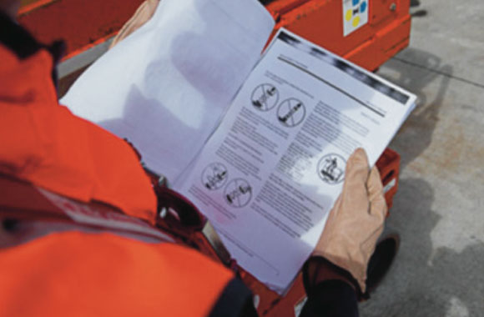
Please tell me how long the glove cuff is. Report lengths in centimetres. 8.9 cm.
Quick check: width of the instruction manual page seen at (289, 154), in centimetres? 17.7 cm.
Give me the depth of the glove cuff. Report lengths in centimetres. 81.4 cm.
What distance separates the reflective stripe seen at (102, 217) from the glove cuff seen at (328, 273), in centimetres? 32.4 cm.
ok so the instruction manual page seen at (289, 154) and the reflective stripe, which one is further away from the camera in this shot The instruction manual page.
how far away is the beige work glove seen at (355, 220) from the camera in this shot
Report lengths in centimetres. 83.8 cm.
